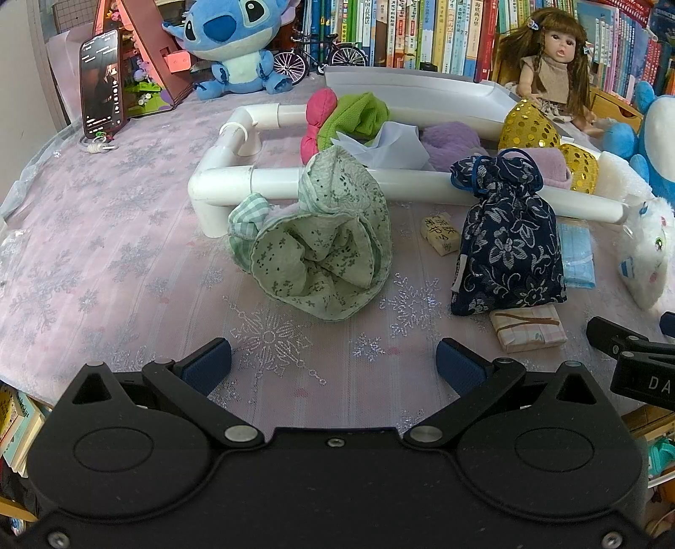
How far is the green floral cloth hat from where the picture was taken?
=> Roughly 14.0 cm.
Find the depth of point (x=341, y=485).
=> 4.6 cm.
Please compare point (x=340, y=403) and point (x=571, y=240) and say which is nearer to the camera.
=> Point (x=340, y=403), I think.
